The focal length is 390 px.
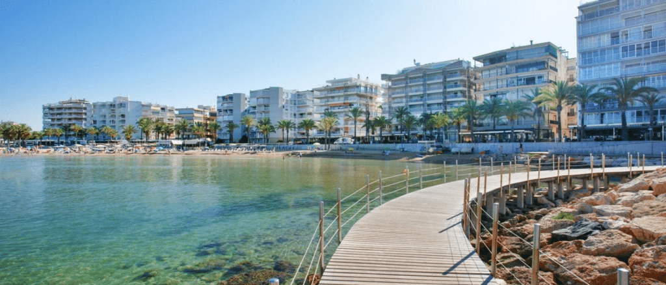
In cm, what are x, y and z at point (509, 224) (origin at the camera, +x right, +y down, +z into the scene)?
(733, 341, 1608)

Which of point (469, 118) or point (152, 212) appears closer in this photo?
point (152, 212)

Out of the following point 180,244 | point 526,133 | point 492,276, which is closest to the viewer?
point 492,276

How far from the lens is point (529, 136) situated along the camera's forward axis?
3031 inches

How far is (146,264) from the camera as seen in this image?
13.0 meters

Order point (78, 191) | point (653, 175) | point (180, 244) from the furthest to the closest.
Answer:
point (78, 191) > point (653, 175) > point (180, 244)

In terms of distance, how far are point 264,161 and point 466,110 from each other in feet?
131

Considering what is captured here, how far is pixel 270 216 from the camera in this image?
2019 centimetres

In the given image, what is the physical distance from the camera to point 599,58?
65875mm

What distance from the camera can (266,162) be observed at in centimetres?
6794

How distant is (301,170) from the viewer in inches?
1965

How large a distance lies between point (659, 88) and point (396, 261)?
70670 millimetres

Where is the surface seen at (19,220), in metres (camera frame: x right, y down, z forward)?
(-15.65, 3.91, 19.33)

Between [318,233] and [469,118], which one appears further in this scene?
[469,118]

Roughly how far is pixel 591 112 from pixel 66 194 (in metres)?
73.2

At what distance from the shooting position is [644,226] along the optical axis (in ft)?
36.1

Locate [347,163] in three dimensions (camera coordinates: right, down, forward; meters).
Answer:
(2.39, 3.46, 63.38)

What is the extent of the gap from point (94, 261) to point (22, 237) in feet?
18.8

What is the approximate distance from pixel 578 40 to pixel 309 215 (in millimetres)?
70024

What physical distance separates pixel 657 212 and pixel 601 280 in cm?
652

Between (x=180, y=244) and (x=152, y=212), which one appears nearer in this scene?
(x=180, y=244)

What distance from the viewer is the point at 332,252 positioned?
542 inches

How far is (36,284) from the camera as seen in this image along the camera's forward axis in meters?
11.3
